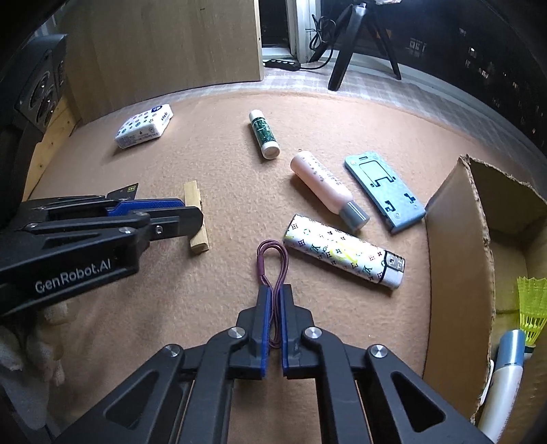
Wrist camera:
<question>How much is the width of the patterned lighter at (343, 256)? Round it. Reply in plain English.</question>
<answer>The patterned lighter at (343, 256) is approximately 2 centimeters in width.</answer>
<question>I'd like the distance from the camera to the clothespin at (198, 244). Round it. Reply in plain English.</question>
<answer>The clothespin at (198, 244) is at a depth of 14 centimeters.</answer>
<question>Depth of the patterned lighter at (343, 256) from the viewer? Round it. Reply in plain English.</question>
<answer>The range from the camera to the patterned lighter at (343, 256) is 12 centimeters.</answer>
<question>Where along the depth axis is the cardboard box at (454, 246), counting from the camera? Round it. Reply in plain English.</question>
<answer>The camera is separated from the cardboard box at (454, 246) by 9 centimeters.</answer>
